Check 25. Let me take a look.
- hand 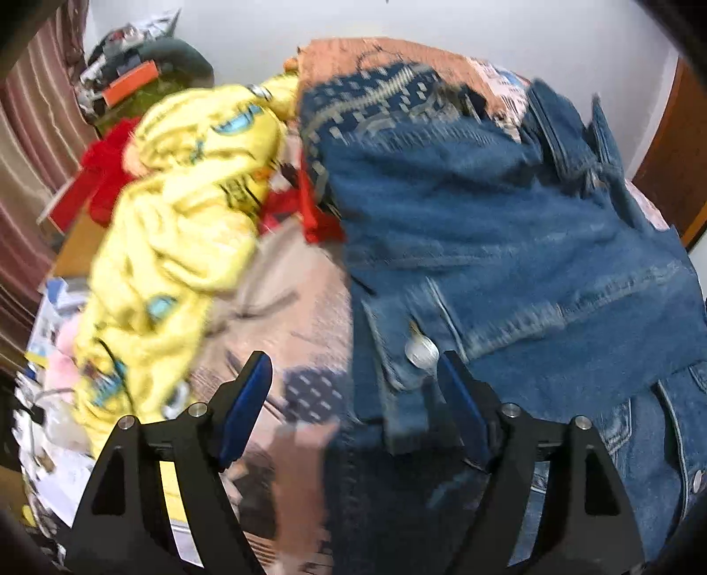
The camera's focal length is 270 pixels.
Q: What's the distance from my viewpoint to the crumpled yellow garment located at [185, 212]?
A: Roughly 0.234 m.
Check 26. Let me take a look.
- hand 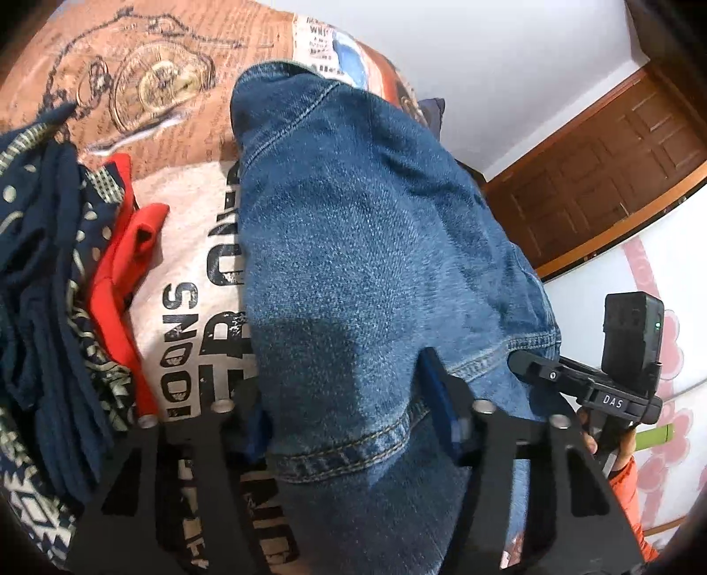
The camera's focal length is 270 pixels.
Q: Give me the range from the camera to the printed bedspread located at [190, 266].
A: Roughly 0.142 m.
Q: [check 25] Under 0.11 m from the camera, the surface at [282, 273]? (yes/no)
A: No.
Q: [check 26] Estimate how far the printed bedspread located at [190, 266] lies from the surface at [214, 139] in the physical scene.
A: Roughly 0.121 m.
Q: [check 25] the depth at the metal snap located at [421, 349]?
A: Roughly 0.146 m.
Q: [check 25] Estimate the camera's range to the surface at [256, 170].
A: Roughly 0.278 m.
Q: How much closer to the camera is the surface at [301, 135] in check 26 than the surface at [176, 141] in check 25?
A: 0.175 m.
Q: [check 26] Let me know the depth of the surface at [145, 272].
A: Roughly 0.137 m.
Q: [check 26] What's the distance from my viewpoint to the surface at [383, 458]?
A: Roughly 0.081 m.
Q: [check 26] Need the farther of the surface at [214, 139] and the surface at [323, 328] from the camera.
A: The surface at [214, 139].
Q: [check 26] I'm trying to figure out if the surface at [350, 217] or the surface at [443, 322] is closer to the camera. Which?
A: The surface at [350, 217].
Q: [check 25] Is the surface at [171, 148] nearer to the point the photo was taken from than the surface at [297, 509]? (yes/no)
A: No.
